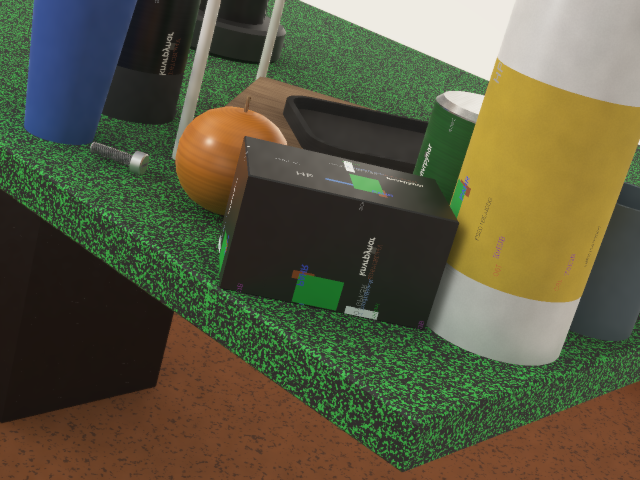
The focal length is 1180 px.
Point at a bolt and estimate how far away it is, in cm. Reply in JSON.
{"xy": [133, 162], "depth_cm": 78.2}
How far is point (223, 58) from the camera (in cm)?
117.9
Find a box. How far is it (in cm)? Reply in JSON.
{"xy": [334, 234], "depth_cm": 64.4}
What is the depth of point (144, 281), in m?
0.691
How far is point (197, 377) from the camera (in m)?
2.563
